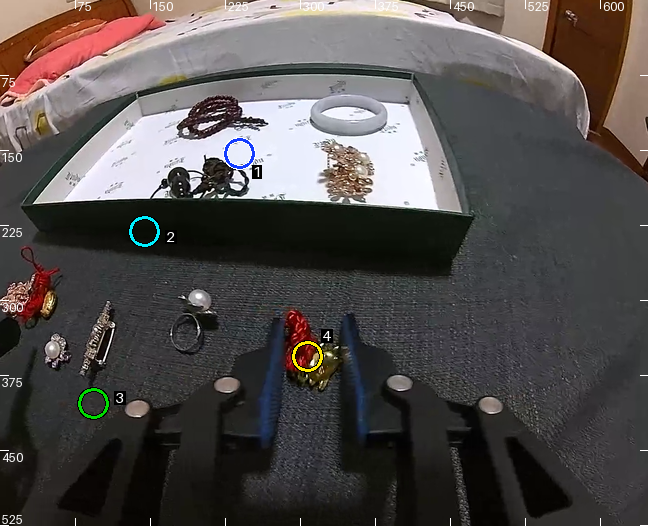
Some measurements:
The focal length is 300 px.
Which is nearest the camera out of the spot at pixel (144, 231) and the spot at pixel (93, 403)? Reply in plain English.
The nearer one is the spot at pixel (93, 403).
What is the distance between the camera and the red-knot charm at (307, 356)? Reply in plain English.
About 116 millimetres.
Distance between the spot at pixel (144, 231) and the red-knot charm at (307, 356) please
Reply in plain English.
That's roughly 122 millimetres.
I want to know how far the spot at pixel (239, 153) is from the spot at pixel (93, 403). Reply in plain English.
I get 201 millimetres.
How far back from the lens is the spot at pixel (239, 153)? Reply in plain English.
219 millimetres.
